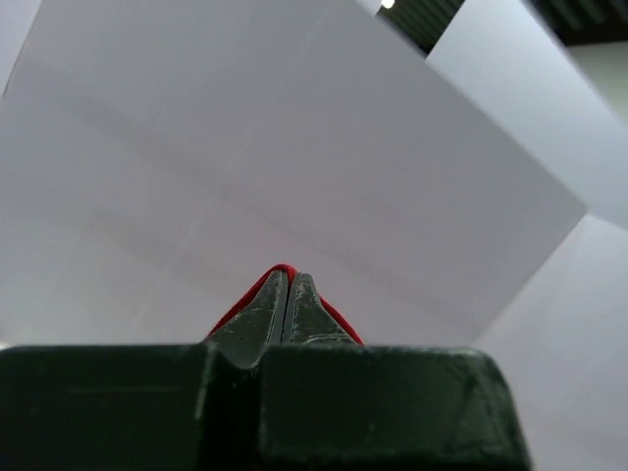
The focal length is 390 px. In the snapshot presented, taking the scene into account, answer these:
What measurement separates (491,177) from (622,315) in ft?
1.366

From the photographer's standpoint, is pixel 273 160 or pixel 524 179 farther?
pixel 524 179

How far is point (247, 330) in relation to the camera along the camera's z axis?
0.089 m

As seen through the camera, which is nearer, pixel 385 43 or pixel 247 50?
pixel 247 50

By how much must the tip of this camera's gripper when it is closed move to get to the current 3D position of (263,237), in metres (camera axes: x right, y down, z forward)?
(-0.090, -0.020, 0.706)

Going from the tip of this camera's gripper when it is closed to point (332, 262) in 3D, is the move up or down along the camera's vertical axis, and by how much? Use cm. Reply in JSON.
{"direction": "down", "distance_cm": 3.9}

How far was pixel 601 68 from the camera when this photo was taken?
0.855 meters

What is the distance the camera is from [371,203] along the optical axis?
2.875ft

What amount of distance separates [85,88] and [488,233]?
933 millimetres

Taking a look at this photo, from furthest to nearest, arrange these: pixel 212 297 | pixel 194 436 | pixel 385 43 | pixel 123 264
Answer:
pixel 212 297 > pixel 123 264 > pixel 385 43 > pixel 194 436

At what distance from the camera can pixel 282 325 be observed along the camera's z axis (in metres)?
0.093

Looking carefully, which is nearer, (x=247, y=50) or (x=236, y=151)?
(x=247, y=50)

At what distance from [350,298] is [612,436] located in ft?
1.980

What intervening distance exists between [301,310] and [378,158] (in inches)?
30.54

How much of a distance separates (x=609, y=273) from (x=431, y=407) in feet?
3.640

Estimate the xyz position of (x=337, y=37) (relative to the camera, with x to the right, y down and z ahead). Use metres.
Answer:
(0.058, -0.381, 0.725)

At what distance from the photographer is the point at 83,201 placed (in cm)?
73.5

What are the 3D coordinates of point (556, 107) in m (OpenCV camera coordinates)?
(0.578, -0.304, 0.879)

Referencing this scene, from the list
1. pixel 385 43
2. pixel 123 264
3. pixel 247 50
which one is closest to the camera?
pixel 247 50

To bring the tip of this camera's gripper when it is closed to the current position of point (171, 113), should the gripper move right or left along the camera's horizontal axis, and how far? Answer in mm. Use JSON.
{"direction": "left", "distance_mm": 246}

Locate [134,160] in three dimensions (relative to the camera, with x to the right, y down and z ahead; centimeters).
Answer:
(-32.7, -15.0, 72.9)

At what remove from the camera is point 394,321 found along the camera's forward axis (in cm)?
102.6

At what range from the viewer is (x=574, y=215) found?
3.295 feet

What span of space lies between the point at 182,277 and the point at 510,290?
875mm

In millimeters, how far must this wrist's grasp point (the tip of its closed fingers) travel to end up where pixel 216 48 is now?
665

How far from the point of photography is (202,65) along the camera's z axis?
2.273 ft

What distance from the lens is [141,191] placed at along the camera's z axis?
756 mm
